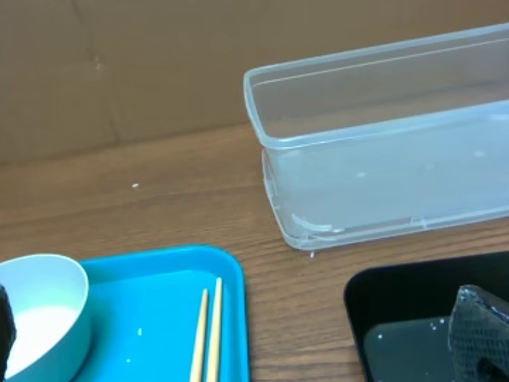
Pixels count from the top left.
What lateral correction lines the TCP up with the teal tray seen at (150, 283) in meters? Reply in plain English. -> Something like 0.065 metres to the left.
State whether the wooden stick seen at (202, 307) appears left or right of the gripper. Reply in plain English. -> From what I can see, left.
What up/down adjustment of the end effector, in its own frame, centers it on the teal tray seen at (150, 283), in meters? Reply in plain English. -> In the gripper frame, the vertical correction needed to align with the teal tray seen at (150, 283) is 0.189 metres down.
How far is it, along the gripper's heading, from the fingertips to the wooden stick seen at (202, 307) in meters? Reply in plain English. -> About 0.181 metres.
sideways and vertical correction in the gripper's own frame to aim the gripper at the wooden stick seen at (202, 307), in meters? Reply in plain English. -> Move the gripper 0.020 metres to the left and 0.178 metres down.
